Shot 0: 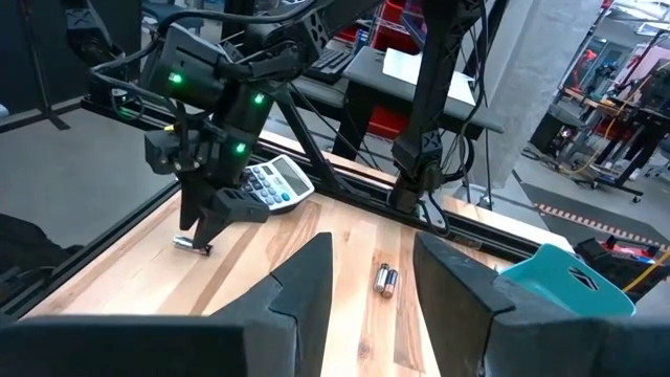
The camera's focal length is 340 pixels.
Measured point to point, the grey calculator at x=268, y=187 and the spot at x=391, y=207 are 230 millimeters apart.
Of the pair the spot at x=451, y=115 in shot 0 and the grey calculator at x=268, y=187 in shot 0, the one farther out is the spot at x=451, y=115 in shot 0.
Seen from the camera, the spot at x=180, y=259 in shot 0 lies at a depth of 422 millimeters.
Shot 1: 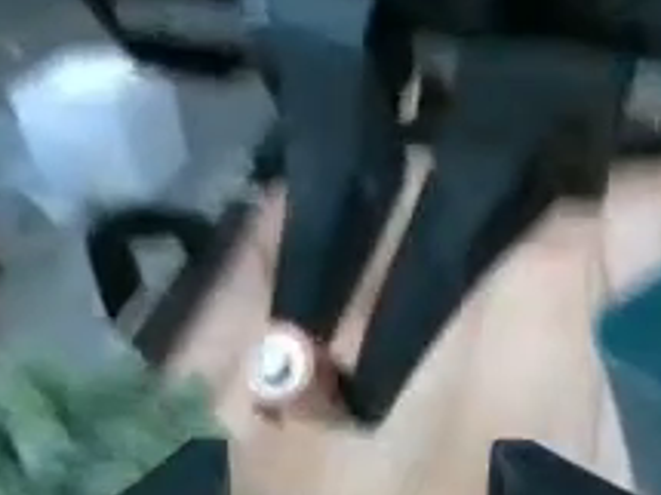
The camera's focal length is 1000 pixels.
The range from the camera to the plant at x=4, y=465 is 319 millimeters.
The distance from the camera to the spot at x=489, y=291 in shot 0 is 67 millimeters.
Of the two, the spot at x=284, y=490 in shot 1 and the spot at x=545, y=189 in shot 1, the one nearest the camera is the spot at x=545, y=189 in shot 1.
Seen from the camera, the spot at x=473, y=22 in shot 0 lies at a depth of 437 millimeters.
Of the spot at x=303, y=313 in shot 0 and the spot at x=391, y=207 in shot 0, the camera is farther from the spot at x=391, y=207 in shot 0.
